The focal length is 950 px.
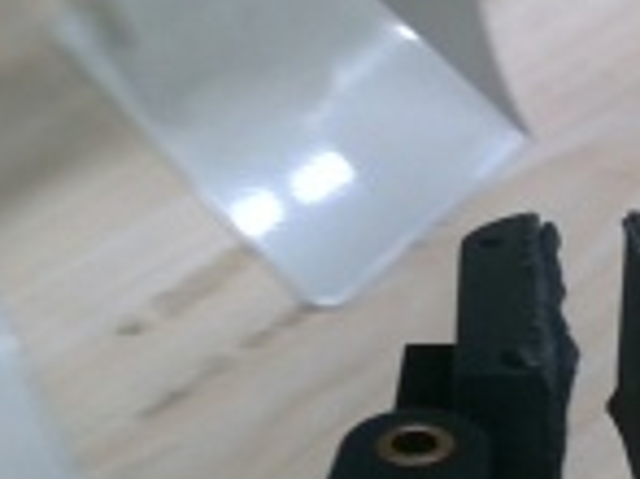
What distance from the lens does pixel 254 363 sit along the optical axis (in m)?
0.273

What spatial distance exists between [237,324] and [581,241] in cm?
10.3

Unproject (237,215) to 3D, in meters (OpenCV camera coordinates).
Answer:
(-0.023, -0.007, 0.290)

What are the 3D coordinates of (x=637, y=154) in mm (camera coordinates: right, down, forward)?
(99, -27, 283)

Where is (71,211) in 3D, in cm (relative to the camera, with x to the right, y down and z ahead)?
(-7.1, -0.8, 29.7)

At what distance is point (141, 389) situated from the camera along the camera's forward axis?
0.275 metres

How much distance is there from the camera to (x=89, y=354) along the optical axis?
0.919 feet

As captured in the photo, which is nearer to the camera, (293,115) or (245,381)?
(245,381)

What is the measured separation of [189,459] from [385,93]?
123mm

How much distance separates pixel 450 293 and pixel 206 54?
111 mm

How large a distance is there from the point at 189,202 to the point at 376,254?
0.191 feet

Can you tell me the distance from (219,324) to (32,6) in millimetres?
127

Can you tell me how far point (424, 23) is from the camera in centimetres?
29.6

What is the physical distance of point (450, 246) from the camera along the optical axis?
0.914ft

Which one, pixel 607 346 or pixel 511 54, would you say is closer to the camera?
pixel 607 346

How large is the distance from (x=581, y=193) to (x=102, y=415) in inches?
5.93

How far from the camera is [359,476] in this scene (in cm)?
6.9

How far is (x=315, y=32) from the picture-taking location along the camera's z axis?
31.1 cm

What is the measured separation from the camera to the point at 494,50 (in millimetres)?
273

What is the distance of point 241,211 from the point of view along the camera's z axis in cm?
29.0
